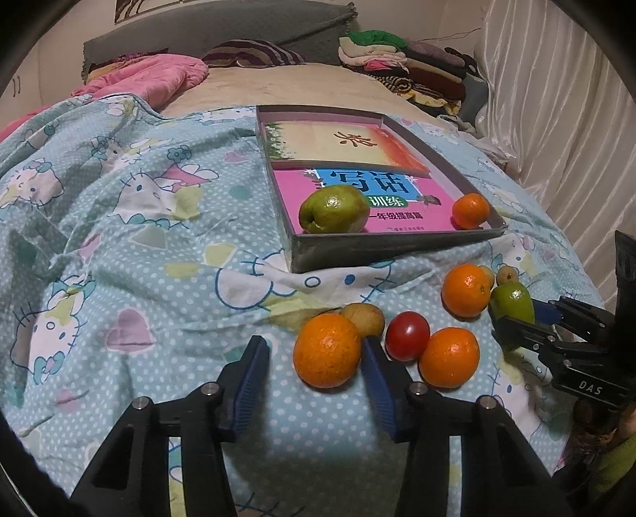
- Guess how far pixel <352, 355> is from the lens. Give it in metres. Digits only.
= 0.109
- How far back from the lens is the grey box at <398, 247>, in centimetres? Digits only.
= 16.0
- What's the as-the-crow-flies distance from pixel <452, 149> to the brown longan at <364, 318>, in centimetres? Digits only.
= 46.1
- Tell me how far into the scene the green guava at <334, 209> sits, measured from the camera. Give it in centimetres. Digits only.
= 15.0
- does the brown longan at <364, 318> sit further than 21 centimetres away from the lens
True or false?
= false
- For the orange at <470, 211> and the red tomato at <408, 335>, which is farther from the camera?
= orange
